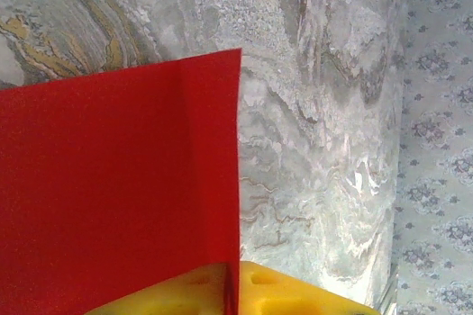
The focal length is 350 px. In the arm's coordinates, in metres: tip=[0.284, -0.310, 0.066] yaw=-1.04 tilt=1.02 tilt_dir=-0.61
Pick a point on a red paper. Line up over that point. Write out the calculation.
Red paper: pixel (82, 190)
Spot straight below the gripper: (115, 245)
Error right in the image: about -0.011 m
Error up in the image: about 0.021 m
Image right, in the arm's axes = (cos(yaw), sin(yaw)) = (cos(-1.04), sin(-1.04)) = (0.506, -0.862)
Image up, in the arm's axes = (-sin(yaw), cos(yaw)) = (0.862, 0.506)
Move = error right * image right + error up * image up = -0.011 * (0.506, -0.862) + 0.021 * (0.862, 0.506) = (0.013, 0.020) m
Goal = tip + move = (0.284, -0.310) + (0.013, 0.020) = (0.297, -0.290) m
Distance to move = sqrt(0.013^2 + 0.020^2) = 0.024 m
Lined up to begin with (within 0.02 m)? 0.024 >= 0.02, so no
